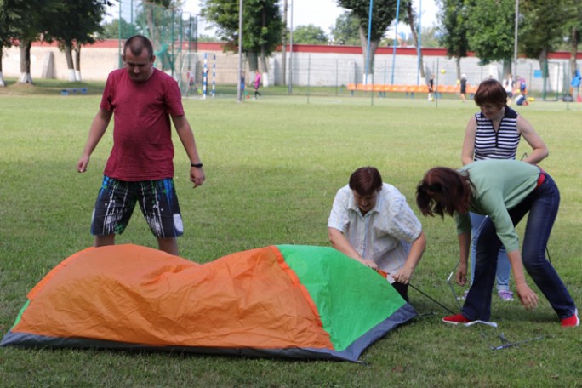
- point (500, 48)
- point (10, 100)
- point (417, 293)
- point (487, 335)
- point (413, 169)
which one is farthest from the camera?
point (500, 48)

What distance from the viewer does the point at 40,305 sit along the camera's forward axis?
16.4 ft

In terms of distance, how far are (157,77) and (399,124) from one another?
20.5 metres

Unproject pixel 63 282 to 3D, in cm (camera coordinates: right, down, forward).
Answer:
(-134, 52, 502)

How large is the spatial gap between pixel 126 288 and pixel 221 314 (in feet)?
1.88

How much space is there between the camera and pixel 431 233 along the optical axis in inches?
352

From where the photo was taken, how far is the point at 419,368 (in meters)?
4.71

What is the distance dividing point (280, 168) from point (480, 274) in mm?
8291

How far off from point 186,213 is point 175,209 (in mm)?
3751

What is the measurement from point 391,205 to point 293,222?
3635 mm

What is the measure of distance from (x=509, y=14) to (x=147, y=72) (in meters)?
55.5

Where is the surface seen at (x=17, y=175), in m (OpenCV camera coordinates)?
(-3.97, -0.27, 12.39)

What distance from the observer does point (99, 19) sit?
1977 inches

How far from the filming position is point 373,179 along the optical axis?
5406 mm

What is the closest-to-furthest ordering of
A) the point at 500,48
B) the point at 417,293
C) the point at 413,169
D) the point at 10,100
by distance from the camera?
the point at 417,293 → the point at 413,169 → the point at 10,100 → the point at 500,48

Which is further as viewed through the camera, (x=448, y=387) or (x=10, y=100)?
(x=10, y=100)

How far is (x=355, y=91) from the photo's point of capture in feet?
201

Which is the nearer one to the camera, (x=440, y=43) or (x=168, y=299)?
(x=168, y=299)

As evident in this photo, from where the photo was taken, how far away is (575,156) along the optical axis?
54.5 ft

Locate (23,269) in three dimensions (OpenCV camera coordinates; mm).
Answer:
(-2119, 596, 6758)

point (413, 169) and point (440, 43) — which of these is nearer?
point (413, 169)

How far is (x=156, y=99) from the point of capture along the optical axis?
5.69 m

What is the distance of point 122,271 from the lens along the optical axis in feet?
16.5
